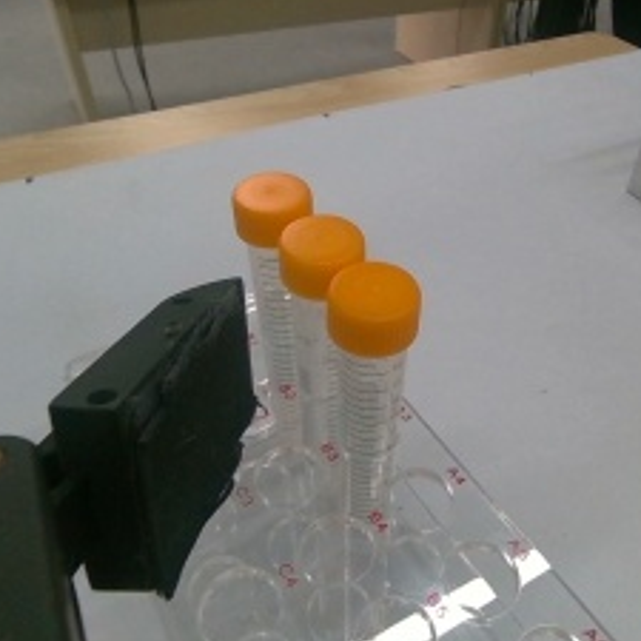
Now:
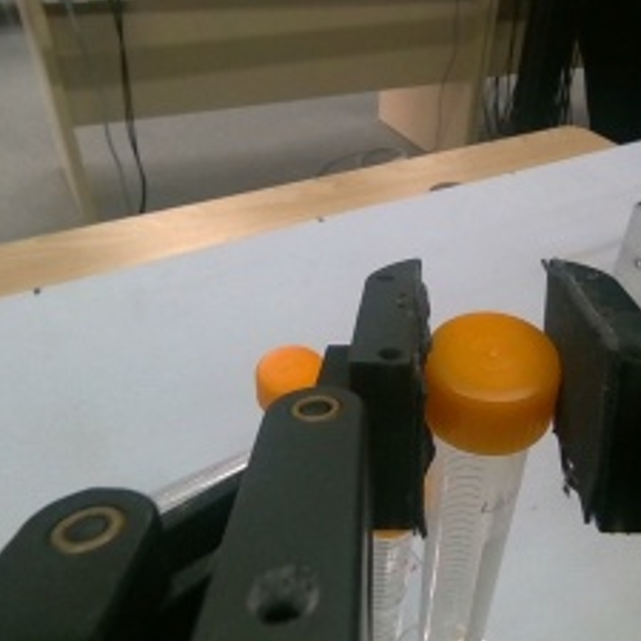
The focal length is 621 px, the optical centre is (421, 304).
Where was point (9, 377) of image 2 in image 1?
[0, 259]
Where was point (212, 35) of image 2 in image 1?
out of view
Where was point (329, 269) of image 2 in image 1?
[334, 162]
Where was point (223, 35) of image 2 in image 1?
out of view
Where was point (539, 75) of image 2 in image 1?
out of view
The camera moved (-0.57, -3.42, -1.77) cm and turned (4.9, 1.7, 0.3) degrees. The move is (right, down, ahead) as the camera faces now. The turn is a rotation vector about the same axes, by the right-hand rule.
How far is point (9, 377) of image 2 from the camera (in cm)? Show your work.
Match in image 1: (0, 259)
Lens distortion: small
With the camera's turn undone = (0, 259) rotated by (-4.9, -1.7, -0.3) degrees = (-26, 314)
Parallax in y = 314 - 377 = -63 px
Pixels from centre = 314 - 304 = 10 px
Depth = (focal length * move down - pixels from centre * move ahead) / parallax = (621 * (-3.42) - 10 * (-1.77)) / (-63) = (-2123.82 - (-17.7)) / (-63) = -2106.12 / (-63) = 33.4 cm
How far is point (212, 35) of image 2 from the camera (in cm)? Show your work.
Match in image 1: out of view, so can't triangulate
Depth by eye ≈ 143.7 cm
